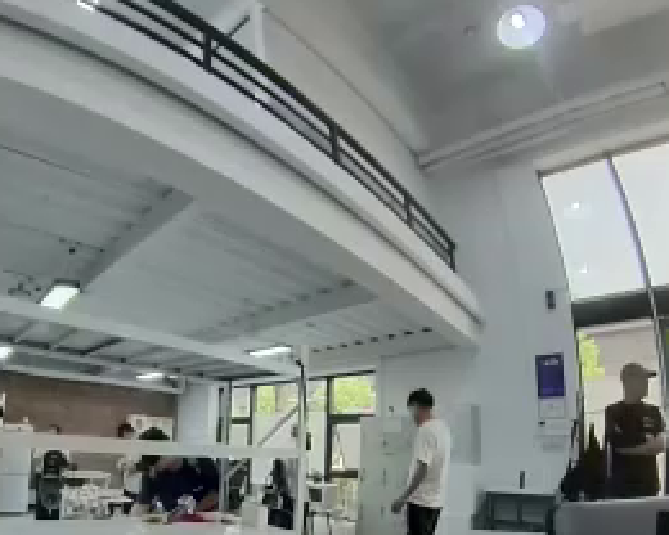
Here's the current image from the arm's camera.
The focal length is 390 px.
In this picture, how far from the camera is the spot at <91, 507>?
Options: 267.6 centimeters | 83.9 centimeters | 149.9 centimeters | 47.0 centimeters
267.6 centimeters

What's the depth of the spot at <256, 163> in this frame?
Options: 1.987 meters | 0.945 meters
1.987 meters

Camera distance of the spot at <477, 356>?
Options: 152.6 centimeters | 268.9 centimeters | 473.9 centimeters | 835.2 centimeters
473.9 centimeters

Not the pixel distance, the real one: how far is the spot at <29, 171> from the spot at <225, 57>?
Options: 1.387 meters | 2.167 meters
1.387 meters

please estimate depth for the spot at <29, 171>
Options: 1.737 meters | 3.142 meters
1.737 meters

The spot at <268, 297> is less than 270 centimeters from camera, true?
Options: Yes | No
No

